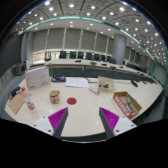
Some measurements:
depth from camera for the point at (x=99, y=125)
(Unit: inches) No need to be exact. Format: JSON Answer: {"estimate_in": 15}
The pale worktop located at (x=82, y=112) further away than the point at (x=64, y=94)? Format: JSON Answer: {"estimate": false}
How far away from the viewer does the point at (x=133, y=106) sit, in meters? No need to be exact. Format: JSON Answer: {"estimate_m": 0.57}
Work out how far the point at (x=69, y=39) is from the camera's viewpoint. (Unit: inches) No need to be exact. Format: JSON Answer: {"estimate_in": 160}
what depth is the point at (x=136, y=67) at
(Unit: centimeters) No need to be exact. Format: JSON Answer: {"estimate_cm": 428}
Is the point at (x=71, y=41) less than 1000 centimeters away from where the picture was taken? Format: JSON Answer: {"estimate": true}
